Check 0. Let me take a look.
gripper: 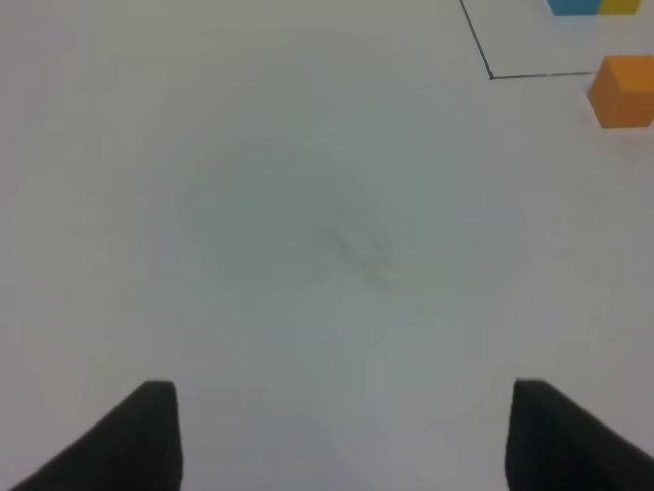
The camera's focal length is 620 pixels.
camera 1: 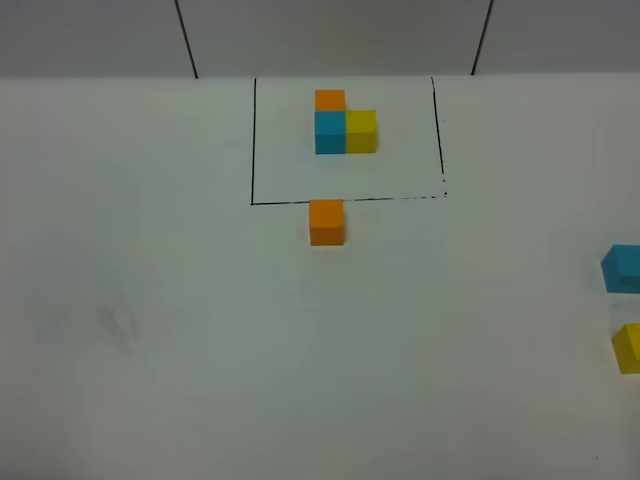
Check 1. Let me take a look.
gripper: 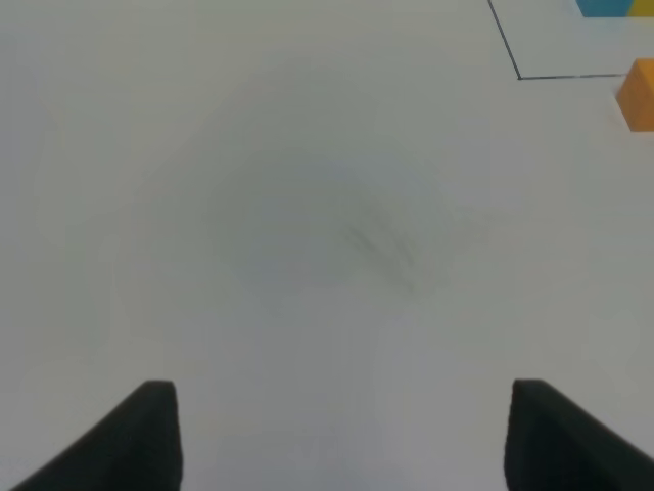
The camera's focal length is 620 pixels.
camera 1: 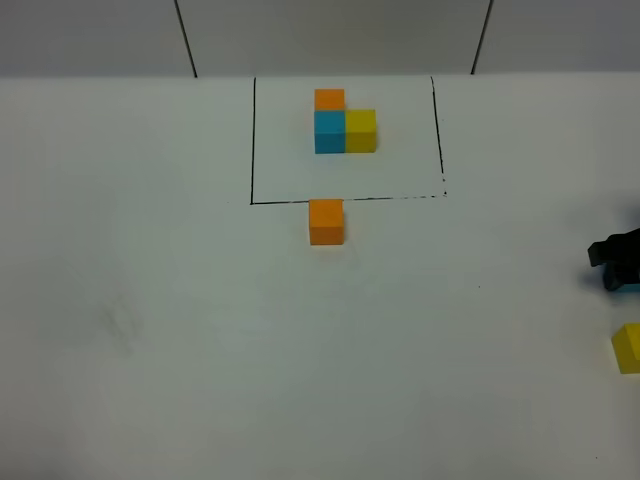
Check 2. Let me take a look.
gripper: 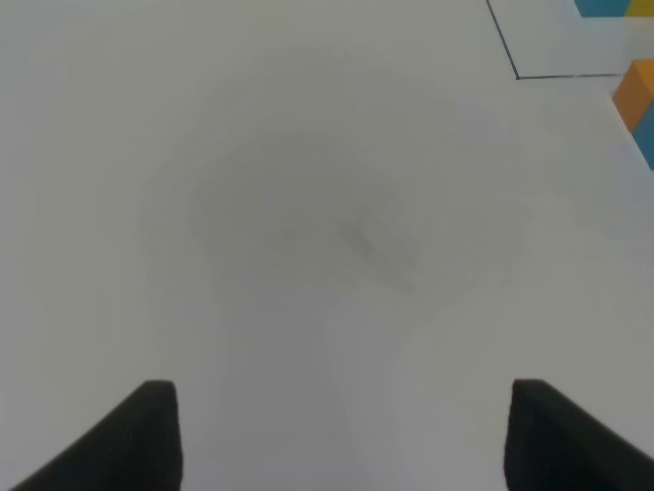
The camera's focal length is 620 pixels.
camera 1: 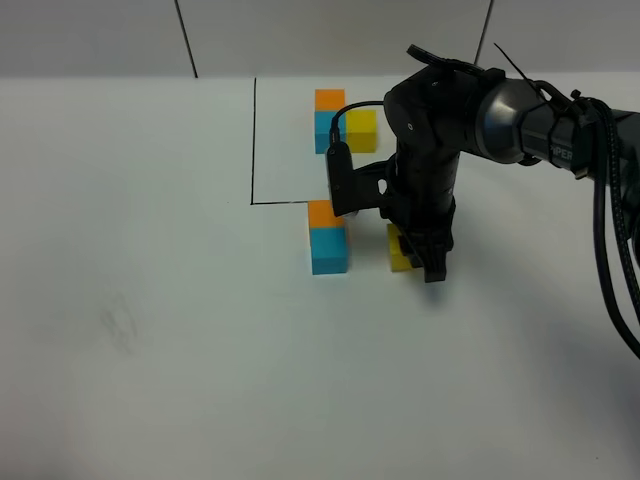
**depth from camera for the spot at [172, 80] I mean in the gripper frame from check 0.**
518 millimetres

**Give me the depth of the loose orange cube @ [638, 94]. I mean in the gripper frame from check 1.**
489 millimetres

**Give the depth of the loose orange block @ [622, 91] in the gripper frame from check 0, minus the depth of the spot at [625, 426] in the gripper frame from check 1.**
119 millimetres

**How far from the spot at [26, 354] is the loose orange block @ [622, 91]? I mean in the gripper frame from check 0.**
454 millimetres

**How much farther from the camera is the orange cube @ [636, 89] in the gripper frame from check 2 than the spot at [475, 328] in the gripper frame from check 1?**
96 millimetres

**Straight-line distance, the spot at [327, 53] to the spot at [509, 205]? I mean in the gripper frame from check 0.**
211 millimetres

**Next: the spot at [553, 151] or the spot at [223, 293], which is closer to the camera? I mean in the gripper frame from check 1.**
the spot at [223, 293]

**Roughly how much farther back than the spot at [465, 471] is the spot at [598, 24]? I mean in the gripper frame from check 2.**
232 millimetres

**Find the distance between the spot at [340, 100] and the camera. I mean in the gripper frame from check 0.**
509 millimetres

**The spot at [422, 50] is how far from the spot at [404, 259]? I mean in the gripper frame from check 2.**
220 millimetres

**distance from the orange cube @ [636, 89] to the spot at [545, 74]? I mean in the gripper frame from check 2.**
74 millimetres

